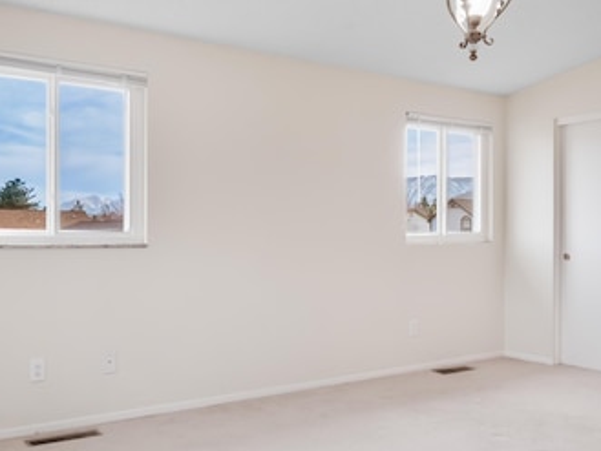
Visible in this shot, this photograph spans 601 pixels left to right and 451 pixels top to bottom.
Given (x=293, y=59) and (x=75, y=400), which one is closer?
(x=75, y=400)

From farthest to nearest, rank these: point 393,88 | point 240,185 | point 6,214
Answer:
point 393,88 → point 240,185 → point 6,214

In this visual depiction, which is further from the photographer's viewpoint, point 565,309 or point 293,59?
point 565,309

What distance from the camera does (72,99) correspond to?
11.7 feet

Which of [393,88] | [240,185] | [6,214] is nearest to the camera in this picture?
[6,214]

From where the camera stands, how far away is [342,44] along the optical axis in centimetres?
421

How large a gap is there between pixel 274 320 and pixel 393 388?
100cm

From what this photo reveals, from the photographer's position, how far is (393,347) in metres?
4.82

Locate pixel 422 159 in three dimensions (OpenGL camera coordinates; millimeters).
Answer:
(1001, 535, -5131)

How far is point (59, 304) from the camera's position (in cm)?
343

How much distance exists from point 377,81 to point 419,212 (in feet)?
3.66

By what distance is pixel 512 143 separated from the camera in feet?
18.1

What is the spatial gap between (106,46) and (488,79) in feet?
9.98

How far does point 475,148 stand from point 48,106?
11.7 feet

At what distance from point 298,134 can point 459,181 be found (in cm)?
173

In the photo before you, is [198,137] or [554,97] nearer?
[198,137]

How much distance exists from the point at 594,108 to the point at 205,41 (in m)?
3.07

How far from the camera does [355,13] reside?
3.82m

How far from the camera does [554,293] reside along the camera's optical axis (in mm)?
5167

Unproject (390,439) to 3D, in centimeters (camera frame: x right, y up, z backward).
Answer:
(48, -116, -332)

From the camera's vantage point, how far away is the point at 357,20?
3.91 meters

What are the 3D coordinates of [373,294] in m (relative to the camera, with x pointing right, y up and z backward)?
(0.55, -0.53, -4.72)

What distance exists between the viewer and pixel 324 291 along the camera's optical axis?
4.47 metres
